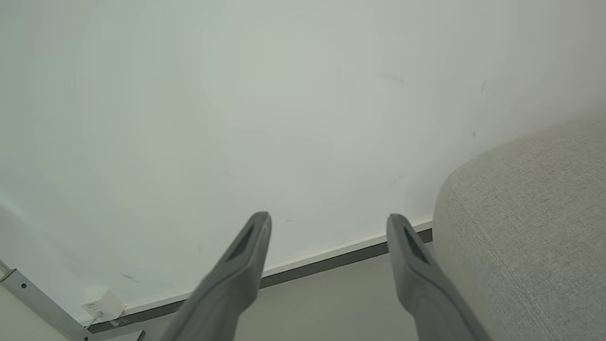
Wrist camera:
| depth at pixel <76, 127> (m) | 0.718 |
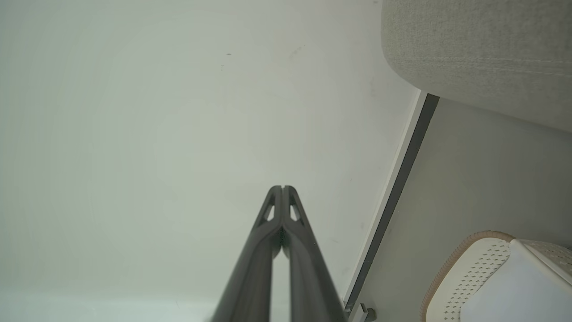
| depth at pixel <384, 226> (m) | 0.846 |
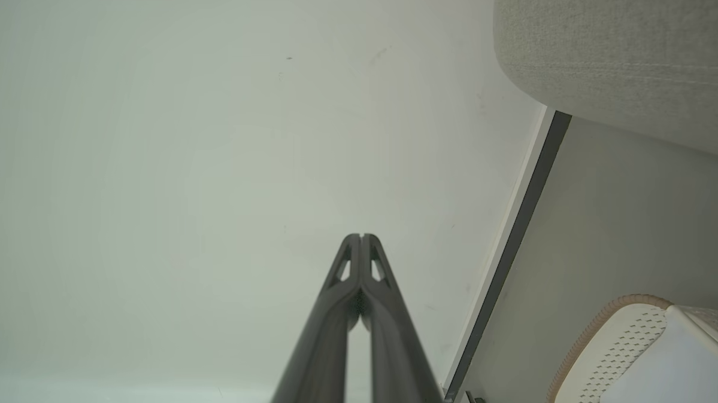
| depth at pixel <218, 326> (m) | 0.820 |
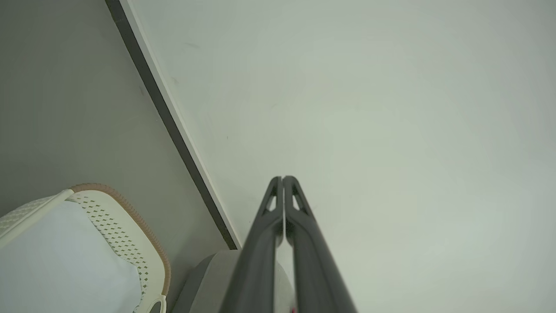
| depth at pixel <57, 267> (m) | 0.335 |
